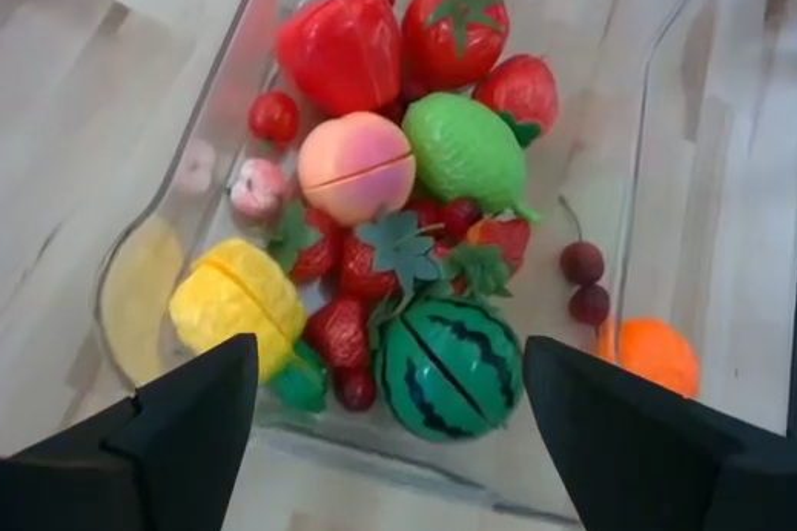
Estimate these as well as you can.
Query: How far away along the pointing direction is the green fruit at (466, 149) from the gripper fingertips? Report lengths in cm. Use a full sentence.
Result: For the fingertips to be even with the green fruit at (466, 149), the arm must advance 13.8 centimetres.
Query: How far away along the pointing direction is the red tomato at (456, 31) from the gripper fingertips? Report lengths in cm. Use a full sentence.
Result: For the fingertips to be even with the red tomato at (456, 31), the arm must advance 16.9 centimetres.
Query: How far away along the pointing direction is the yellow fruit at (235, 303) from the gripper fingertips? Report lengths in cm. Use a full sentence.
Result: For the fingertips to be even with the yellow fruit at (235, 303), the arm must advance 7.2 centimetres.
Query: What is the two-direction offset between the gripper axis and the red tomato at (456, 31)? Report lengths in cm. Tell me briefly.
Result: The gripper should go 4.2 centimetres right and 8.2 centimetres up.
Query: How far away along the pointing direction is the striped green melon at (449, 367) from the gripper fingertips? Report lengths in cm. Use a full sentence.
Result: For the fingertips to be even with the striped green melon at (449, 367), the arm must advance 6.7 centimetres.
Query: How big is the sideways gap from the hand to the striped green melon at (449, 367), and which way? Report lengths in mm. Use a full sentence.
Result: Taken left-right from the claw, the striped green melon at (449, 367) is located 28 millimetres right.
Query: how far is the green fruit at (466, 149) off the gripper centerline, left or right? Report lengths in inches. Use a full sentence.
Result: Lining my fingers up with the green fruit at (466, 149) takes a sideways move of 1.7 inches right.
